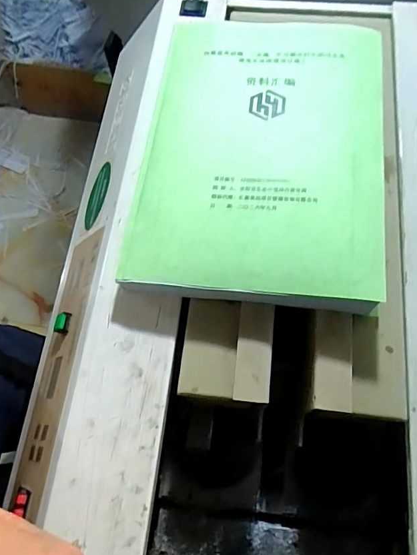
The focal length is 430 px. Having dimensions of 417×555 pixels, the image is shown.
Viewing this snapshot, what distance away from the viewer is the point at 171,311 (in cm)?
36.6

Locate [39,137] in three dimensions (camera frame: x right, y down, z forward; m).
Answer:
(-0.632, -0.521, 1.620)

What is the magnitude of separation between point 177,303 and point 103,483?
0.151 metres

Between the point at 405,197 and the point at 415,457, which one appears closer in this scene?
the point at 415,457

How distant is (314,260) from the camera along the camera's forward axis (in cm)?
33.8

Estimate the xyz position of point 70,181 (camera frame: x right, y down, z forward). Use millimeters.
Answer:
(-482, -334, 1511)

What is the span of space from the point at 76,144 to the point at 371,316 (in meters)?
1.464

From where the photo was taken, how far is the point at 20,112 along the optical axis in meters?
1.651

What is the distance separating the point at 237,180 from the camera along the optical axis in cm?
37.6

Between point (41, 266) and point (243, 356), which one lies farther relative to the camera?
point (41, 266)

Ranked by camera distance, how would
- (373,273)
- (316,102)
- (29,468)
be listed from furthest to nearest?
(316,102)
(29,468)
(373,273)

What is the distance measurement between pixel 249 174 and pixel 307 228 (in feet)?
0.239

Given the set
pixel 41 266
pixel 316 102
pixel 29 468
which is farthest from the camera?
pixel 41 266

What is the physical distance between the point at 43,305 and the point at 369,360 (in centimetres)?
119.7

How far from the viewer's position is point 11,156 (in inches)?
63.04

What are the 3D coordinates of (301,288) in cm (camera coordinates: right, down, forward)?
(7.2, 0.9, 33.1)

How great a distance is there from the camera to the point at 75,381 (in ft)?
1.155

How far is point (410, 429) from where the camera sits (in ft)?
1.096

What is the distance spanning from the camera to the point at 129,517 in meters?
0.308

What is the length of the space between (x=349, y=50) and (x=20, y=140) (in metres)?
1.486

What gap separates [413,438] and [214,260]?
8.20 inches

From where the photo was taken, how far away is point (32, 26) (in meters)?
1.527

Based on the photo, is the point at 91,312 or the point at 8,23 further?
the point at 8,23
